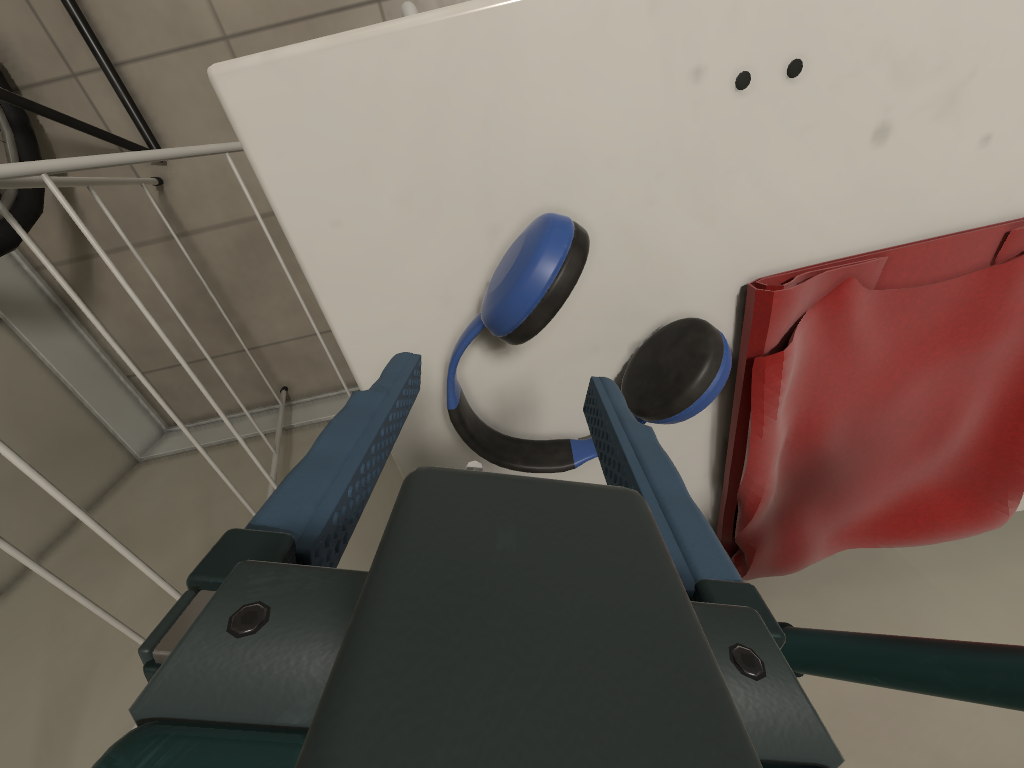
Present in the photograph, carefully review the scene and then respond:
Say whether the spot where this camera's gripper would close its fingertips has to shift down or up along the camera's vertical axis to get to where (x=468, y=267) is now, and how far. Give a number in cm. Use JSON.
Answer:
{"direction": "up", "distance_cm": 7.9}

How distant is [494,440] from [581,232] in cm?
18.0

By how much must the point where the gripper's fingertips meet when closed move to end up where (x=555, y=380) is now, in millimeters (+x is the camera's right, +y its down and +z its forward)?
(39, -2, 154)

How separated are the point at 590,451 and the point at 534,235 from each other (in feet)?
0.61

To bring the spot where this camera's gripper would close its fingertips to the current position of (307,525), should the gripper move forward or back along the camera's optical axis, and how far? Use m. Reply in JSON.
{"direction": "back", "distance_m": 0.090}

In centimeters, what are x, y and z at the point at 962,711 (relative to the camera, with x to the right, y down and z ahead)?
(47.8, 34.8, 41.8)

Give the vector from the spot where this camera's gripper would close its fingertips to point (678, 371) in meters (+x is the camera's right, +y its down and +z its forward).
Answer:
(0.113, -0.008, 0.090)

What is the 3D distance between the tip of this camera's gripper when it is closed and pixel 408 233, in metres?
0.14

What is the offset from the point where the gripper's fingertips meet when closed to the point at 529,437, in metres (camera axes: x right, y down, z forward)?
(0.019, 0.048, 0.183)

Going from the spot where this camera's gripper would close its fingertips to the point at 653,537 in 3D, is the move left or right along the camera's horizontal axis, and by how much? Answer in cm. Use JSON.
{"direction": "right", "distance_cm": 1.9}

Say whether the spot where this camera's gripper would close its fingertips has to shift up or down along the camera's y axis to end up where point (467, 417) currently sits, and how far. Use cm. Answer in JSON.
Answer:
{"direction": "down", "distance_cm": 2.6}

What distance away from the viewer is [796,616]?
520mm

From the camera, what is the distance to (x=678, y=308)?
29.9 centimetres

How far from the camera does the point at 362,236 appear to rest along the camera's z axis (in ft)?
0.83

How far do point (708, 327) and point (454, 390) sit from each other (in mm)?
177

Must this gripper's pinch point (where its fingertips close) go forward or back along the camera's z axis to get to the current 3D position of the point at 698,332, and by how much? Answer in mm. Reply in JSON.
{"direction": "forward", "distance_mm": 92}

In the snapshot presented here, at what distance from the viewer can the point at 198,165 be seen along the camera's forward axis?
927 millimetres

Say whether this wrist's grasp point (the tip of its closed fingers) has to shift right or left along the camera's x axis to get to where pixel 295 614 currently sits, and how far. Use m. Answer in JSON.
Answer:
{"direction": "left", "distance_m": 0.026}

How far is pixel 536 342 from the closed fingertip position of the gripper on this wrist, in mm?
140

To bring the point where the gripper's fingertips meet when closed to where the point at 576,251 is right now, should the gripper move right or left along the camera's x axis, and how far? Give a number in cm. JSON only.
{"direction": "right", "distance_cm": 3.7}
